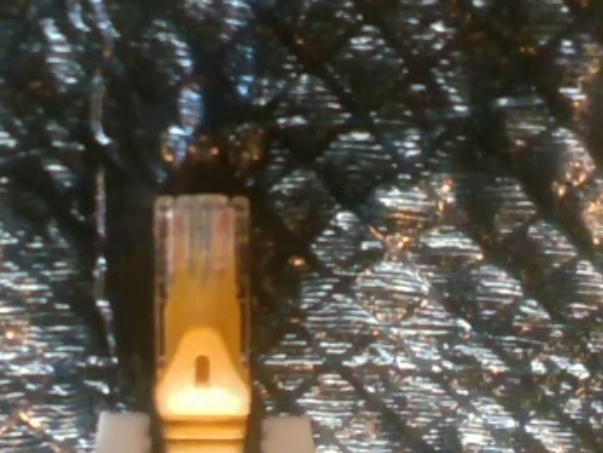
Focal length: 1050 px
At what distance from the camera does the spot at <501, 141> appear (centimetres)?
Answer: 13.4 cm
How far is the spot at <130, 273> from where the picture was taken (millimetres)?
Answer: 134 mm
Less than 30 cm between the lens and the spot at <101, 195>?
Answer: yes
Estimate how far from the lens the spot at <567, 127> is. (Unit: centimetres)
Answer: 13.5 cm
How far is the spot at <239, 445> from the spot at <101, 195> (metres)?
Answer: 0.034 m
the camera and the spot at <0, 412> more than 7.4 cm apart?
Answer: yes
